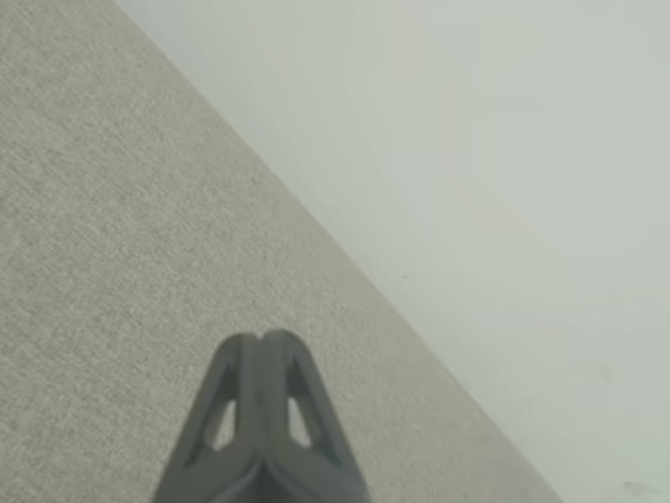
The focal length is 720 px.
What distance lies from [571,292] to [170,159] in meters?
0.501

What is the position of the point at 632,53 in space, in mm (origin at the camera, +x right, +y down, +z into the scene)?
(235, -158, 601)

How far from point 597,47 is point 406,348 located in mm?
304

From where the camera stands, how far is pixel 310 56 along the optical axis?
0.604 meters

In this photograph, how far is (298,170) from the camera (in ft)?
2.170

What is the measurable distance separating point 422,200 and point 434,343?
0.172m

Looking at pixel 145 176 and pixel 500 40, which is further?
pixel 500 40

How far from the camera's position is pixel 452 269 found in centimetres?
71.8

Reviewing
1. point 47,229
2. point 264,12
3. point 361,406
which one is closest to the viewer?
point 47,229

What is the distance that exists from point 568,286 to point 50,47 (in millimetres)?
556

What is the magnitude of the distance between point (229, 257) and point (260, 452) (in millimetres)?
264

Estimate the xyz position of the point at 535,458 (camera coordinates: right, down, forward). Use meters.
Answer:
(0.238, 0.245, 0.864)

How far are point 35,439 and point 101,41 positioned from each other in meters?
0.229

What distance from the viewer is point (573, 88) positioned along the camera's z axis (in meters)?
0.616

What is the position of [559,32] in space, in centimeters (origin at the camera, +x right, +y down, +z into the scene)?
(17.5, -17.2, 59.2)

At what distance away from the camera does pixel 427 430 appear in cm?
42.1

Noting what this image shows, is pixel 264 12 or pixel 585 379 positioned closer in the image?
pixel 264 12

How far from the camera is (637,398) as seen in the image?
2.643ft

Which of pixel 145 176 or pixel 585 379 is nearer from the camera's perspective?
pixel 145 176

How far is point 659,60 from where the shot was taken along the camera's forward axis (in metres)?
0.603

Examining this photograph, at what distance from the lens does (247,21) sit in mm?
590

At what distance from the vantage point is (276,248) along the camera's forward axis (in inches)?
15.31

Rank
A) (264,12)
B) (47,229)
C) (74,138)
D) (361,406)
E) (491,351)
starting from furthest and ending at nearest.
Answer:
(491,351), (264,12), (361,406), (74,138), (47,229)
